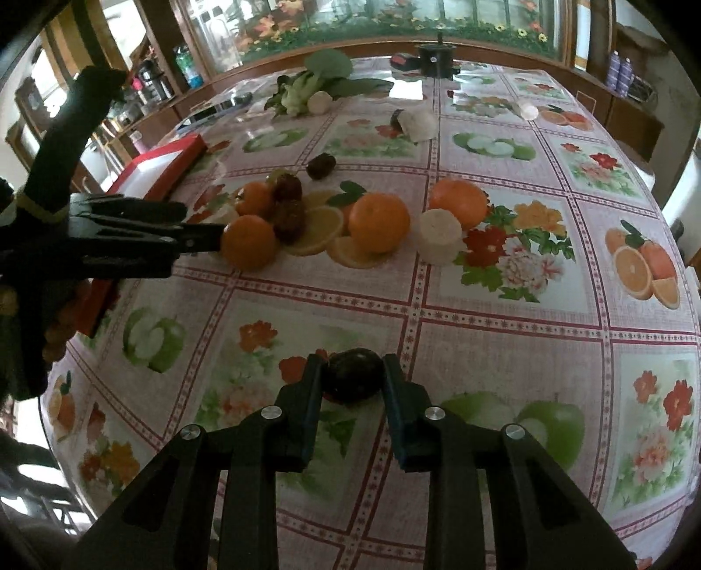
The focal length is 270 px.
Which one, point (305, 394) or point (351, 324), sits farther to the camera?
point (351, 324)

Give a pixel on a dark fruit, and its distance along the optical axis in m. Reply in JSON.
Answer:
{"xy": [354, 379], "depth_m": 0.105}

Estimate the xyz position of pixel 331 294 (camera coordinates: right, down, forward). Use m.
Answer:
(-0.010, 0.001, 0.154)

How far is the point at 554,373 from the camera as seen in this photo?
0.342ft

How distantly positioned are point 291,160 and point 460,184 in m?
0.166

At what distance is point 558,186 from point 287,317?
0.773 feet

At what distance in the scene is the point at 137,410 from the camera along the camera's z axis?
0.133 meters

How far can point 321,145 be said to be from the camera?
9.39 inches

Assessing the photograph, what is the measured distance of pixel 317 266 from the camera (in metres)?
0.165

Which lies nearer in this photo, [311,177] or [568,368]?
[568,368]

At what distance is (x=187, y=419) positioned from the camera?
0.127m

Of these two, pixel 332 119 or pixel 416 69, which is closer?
pixel 332 119

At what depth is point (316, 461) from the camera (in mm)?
108

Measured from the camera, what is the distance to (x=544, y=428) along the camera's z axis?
92mm

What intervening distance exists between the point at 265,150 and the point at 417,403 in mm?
285

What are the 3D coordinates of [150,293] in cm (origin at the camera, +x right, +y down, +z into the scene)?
(-17.0, 0.1, 18.5)

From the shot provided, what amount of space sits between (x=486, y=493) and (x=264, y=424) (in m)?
0.106

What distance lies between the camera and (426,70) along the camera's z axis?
328 millimetres
